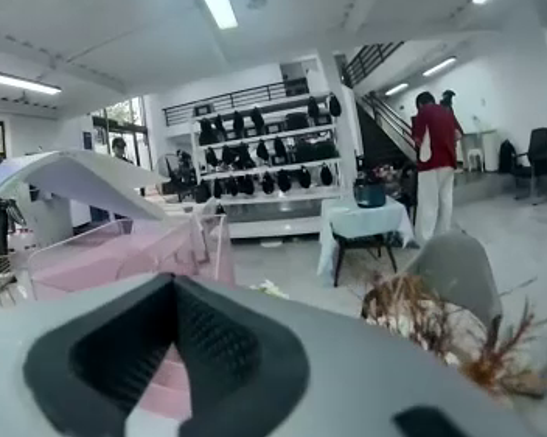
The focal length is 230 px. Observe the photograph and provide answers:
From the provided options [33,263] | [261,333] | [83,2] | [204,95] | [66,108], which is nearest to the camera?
[261,333]

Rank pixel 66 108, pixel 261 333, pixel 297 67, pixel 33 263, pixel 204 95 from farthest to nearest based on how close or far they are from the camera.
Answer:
pixel 297 67 > pixel 204 95 > pixel 66 108 > pixel 33 263 > pixel 261 333

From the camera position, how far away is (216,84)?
7.029 metres

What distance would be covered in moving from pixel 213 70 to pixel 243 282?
10.044 ft

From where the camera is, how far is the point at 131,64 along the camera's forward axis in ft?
7.934

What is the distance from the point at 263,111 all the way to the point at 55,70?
2.823 metres

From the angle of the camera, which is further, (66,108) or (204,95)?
(204,95)

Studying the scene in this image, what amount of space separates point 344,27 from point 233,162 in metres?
2.580

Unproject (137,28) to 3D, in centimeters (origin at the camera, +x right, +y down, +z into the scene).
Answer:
(-131.2, -204.1, 168.8)

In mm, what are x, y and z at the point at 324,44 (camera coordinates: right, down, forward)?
(925, -2418, 2999)

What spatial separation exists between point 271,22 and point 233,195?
2299 mm

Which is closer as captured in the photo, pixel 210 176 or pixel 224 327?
pixel 224 327

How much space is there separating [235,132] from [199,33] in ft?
4.473

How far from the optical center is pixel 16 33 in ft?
2.766

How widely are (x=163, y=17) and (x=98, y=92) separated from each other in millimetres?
2306

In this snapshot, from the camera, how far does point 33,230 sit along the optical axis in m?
2.615

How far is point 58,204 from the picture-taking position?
3087mm

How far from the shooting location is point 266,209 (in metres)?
3.720

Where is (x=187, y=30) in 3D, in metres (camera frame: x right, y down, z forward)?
(-0.845, -2.189, 2.058)

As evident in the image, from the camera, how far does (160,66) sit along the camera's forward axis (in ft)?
9.017

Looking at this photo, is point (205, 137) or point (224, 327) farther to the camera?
point (205, 137)

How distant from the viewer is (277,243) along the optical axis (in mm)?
3358

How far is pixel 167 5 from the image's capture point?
1505 millimetres
